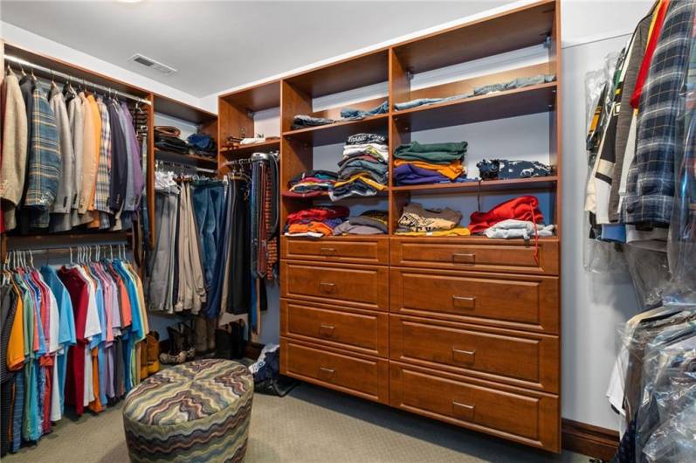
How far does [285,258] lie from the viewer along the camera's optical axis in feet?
7.00

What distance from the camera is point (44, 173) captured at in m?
1.64

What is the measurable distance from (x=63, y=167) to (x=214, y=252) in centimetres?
103

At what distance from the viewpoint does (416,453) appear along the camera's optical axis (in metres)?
1.67

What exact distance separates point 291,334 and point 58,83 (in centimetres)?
222

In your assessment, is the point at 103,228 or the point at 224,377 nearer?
the point at 224,377

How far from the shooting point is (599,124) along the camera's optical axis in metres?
1.35

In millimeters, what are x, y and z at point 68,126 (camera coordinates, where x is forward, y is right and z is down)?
(1808, -1553, -585)

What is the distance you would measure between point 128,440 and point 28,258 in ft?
4.79

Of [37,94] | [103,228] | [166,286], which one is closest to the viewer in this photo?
[37,94]

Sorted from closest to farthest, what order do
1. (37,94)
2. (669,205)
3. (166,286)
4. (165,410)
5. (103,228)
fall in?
(669,205)
(165,410)
(37,94)
(103,228)
(166,286)

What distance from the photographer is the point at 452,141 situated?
78.8 inches

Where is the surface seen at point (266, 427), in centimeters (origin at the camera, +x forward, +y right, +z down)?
(189, -47, 114)

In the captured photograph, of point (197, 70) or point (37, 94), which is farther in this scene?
point (197, 70)

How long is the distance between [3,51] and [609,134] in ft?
9.12

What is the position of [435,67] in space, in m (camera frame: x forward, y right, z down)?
(2.07, 0.55, -1.04)

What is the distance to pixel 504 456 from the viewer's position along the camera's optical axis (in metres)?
1.65

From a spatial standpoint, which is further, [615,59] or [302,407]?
[302,407]

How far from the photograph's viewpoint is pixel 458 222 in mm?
1810

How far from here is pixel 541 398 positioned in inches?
56.9

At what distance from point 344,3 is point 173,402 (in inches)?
85.8

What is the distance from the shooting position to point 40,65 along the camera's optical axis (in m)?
1.89

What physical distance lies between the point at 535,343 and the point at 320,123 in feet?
5.66
